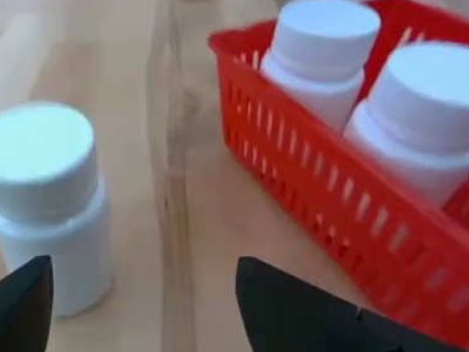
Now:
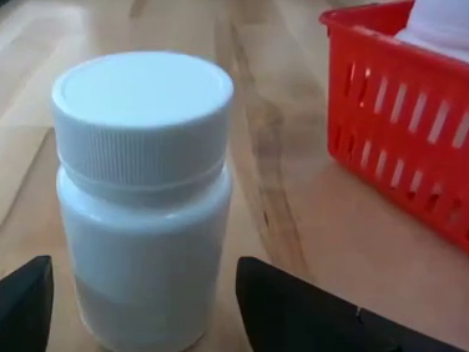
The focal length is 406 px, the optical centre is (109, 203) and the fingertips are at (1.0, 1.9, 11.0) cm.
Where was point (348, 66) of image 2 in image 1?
[229, 82]
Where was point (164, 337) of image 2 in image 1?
[75, 302]
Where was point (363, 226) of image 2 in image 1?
[238, 208]
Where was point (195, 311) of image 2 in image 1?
[94, 282]
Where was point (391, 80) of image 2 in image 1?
[254, 100]
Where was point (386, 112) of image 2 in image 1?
[254, 122]
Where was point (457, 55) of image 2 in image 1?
[304, 85]
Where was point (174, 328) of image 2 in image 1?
[80, 294]
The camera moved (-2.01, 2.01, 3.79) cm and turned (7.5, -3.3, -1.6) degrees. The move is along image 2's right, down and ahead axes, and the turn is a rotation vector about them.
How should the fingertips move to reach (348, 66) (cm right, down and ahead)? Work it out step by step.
Same point in image 1: (229, 82)
Lens distortion: small
With the camera's turn undone = (229, 82) rotated by (-7.5, 3.3, 1.6) degrees = (254, 140)
Disparity in x = 254 − 348 = -94 px
Pixels from centre = 254 − 109 = 145 px
Depth = (focal length × move right − pixels from centre × move ahead) / disparity = (406 × (-2.01) − 145 × 3.79) / (-94) = (-816.06 − 549.55) / (-94) = -1365.61 / (-94) = 14.5 cm
Right of the camera = (x − centre x) × depth / focal length = (348 − 109) × 14.5 / 406 = 8.5 cm
Down from the camera = (y − centre y) × depth / focal length = (66 − 203) × 14.5 / 406 = -4.9 cm
From the fingertips = (right, down, depth) − fingertips = (8.5, -4.9, 14.5) − (1.0, 1.9, 11.0) = (7.5, -6.8, 3.5) cm
Would closing now pinch that exact spot? no
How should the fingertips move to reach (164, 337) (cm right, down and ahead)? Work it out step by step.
Same point in image 1: (75, 302)
Lens distortion: small
With the camera's turn undone = (75, 302) rotated by (-7.5, 3.3, 1.6) degrees = (94, 359)
Disparity in x = 94 − 164 = -70 px
Pixels from centre = 94 − 109 = -15 px
Depth = (focal length × move right − pixels from centre × move ahead) / disparity = (406 × (-2.01) − (-15) × 3.79) / (-70) = (-816.06 − (-56.85)) / (-70) = -759.21 / (-70) = 10.8 cm
Right of the camera = (x − centre x) × depth / focal length = (164 − 109) × 10.8 / 406 = 1.5 cm
Down from the camera = (y − centre y) × depth / focal length = (337 − 203) × 10.8 / 406 = 3.6 cm
From the fingertips = (right, down, depth) − fingertips = (1.5, 3.6, 10.8) − (1.0, 1.9, 11.0) = (0.5, 1.7, -0.2) cm
Would closing now pinch that exact spot? maybe
